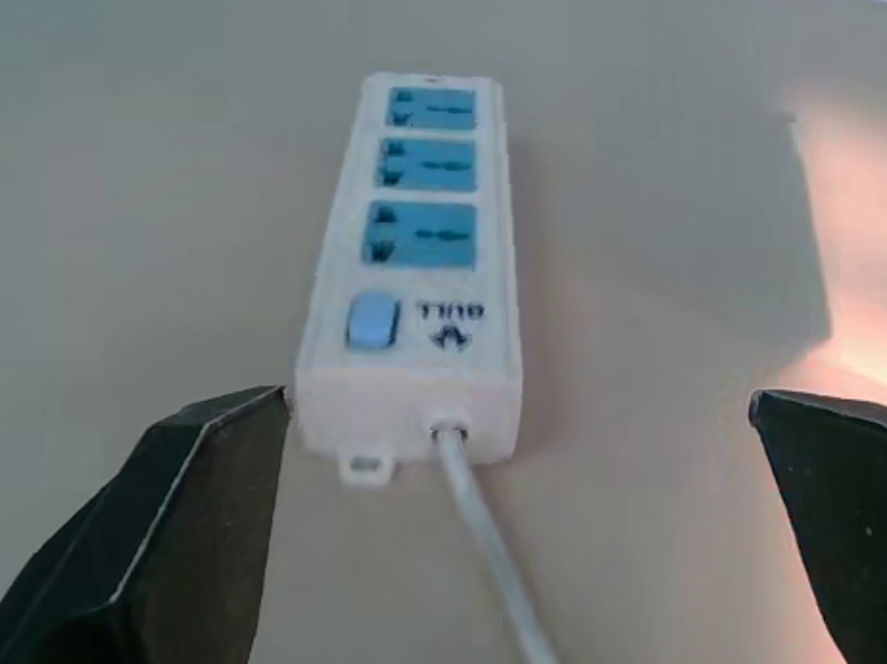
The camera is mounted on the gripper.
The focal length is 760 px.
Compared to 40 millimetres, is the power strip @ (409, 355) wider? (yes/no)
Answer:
Yes.
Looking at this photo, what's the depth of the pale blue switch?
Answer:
184 millimetres.
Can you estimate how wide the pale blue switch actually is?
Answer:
11 millimetres.
